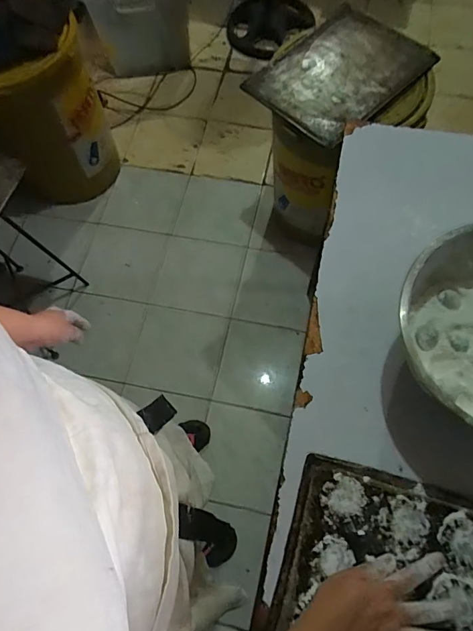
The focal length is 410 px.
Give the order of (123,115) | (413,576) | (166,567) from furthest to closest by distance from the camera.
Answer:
(123,115), (413,576), (166,567)

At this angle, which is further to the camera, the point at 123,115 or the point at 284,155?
the point at 123,115

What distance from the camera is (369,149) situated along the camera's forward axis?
2.681 ft

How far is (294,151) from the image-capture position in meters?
1.189

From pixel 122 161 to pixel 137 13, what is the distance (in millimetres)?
527

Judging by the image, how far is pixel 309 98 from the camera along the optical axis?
3.725 ft

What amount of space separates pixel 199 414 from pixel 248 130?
1.177 meters

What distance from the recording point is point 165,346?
1.505 m

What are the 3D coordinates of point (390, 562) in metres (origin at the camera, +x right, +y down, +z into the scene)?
(0.192, 0.306, 0.487)

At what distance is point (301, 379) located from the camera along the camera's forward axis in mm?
635

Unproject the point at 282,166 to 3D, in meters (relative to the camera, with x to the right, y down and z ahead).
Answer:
(0.142, -0.451, 1.285)

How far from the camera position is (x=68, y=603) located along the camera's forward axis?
0.604 ft

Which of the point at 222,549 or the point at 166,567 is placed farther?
the point at 222,549

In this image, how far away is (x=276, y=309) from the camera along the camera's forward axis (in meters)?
1.452

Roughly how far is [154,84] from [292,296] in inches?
44.19

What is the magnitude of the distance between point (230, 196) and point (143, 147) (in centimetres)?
41.6

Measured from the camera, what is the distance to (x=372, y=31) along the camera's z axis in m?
1.248

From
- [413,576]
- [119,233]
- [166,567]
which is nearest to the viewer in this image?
[166,567]

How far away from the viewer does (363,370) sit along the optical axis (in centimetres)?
64.5

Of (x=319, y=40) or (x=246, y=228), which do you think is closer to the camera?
(x=319, y=40)

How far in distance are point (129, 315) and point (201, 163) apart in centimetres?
69.7

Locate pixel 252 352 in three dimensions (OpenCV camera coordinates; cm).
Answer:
(6.1, 13.6, 146.9)

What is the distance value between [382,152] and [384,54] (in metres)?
0.589
